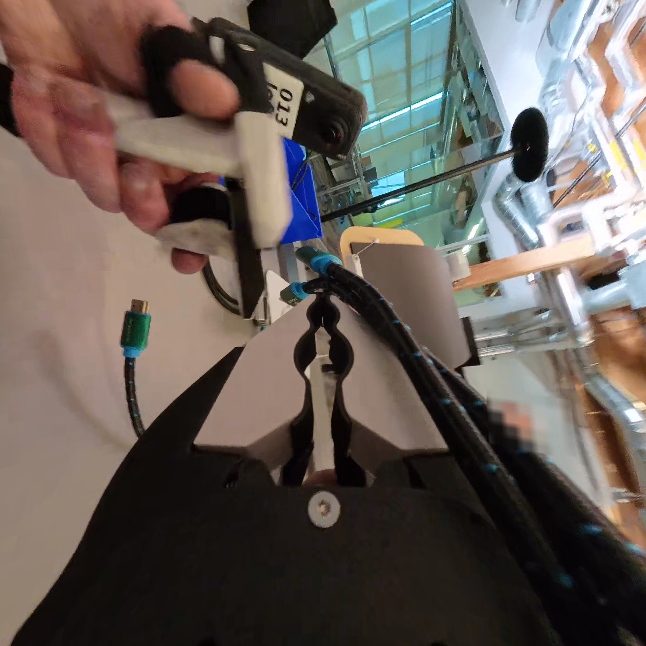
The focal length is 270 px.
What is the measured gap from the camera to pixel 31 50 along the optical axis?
4.38 inches

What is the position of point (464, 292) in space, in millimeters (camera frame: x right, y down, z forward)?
(2227, -471, 4269)

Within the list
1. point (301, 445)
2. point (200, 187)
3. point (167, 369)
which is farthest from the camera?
point (167, 369)

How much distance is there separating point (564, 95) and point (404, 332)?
378.0cm

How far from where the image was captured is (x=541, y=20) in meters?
2.783

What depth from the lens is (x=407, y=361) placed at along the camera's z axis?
8.5cm

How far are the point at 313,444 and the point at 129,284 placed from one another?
1.529 feet

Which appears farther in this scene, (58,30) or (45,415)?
(45,415)

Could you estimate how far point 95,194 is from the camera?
13.3 centimetres

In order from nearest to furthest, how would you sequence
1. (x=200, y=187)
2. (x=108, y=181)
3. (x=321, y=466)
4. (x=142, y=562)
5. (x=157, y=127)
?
(x=142, y=562)
(x=157, y=127)
(x=108, y=181)
(x=200, y=187)
(x=321, y=466)

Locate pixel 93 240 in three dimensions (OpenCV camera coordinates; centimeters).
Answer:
(-19.8, -7.1, 23.4)

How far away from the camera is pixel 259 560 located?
0.142 ft

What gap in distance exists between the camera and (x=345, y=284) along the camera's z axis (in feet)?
0.402

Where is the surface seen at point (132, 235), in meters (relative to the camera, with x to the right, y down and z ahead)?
(-0.191, -0.087, 0.272)

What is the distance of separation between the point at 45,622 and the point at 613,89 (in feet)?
13.589

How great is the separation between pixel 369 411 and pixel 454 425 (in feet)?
0.069

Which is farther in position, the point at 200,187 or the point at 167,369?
the point at 167,369

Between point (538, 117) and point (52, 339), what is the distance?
219.6cm

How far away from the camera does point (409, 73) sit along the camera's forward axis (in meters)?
4.881

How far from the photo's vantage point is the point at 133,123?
0.331 ft

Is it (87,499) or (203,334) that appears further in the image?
(203,334)

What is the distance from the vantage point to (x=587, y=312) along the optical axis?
2616 mm

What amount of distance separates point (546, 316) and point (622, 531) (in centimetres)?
259.3
